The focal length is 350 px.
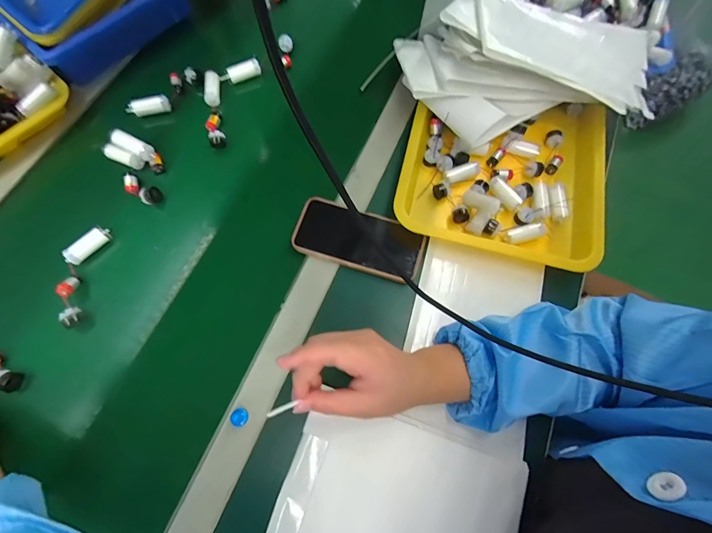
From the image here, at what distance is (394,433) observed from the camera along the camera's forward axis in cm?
38.0

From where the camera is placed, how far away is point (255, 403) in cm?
40.1

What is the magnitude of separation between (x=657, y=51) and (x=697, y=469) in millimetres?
599

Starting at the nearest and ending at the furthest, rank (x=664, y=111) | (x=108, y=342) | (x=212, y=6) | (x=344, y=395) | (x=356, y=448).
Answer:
(x=344, y=395) < (x=356, y=448) < (x=108, y=342) < (x=212, y=6) < (x=664, y=111)

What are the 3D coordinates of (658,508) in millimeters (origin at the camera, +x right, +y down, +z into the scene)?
(182, 145, 212)

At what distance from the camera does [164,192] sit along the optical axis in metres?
0.491

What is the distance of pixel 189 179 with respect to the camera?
0.503 metres

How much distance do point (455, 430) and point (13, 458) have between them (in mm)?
488

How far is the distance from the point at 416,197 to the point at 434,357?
21.6 cm

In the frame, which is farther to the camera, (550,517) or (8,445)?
(8,445)

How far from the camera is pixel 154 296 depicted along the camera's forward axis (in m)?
0.454

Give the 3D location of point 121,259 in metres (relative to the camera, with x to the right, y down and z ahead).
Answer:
(-0.300, -0.008, 0.452)

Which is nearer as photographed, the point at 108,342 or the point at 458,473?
the point at 458,473

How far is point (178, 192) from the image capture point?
49.3cm

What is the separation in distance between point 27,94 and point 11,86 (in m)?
0.021

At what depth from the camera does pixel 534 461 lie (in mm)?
400

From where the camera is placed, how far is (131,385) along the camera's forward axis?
44.3 centimetres

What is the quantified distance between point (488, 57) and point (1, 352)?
0.681 m

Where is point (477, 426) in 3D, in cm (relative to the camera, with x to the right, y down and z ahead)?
(12.8, 16.8, 37.1)

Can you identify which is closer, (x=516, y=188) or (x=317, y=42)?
(x=516, y=188)

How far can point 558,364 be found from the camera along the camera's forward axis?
0.913 ft

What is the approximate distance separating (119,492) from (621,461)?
502 millimetres

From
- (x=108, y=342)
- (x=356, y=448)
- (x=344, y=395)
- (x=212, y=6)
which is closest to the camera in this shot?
(x=344, y=395)
